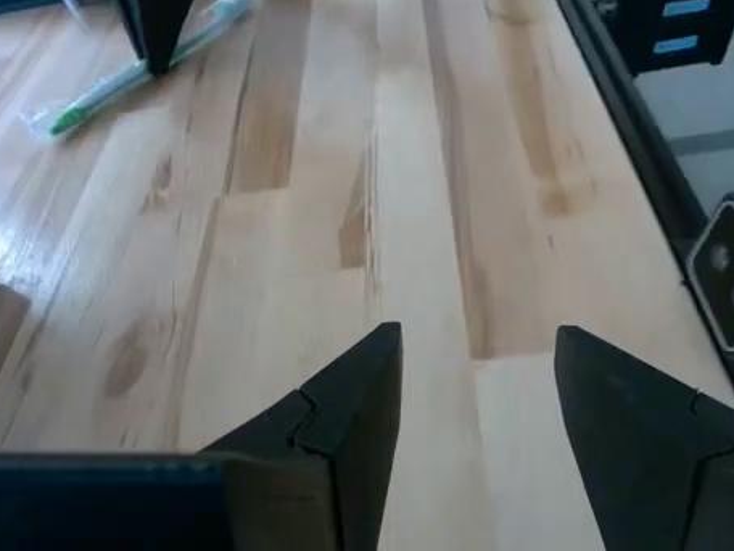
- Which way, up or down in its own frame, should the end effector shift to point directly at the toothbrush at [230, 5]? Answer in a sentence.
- In the gripper's frame, pointing straight at the toothbrush at [230, 5] requires the gripper to move up.
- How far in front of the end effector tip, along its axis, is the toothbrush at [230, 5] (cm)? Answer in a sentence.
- The forward distance from the fingertips along the approach axis to the toothbrush at [230, 5] is 37.7cm.
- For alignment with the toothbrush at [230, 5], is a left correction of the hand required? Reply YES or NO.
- YES
